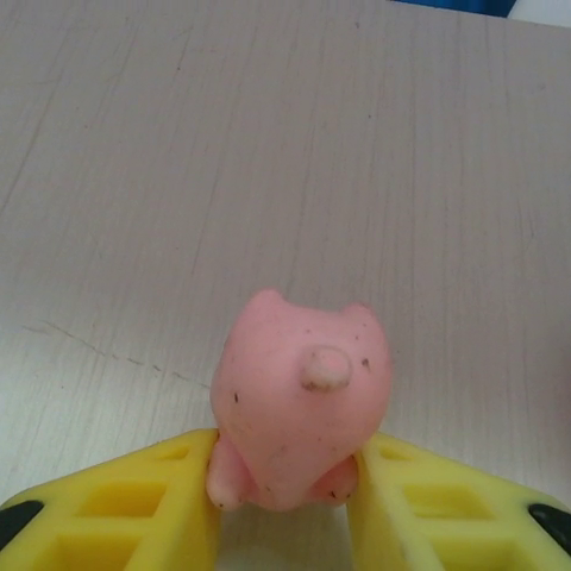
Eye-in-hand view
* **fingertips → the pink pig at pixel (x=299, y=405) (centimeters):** 3.4
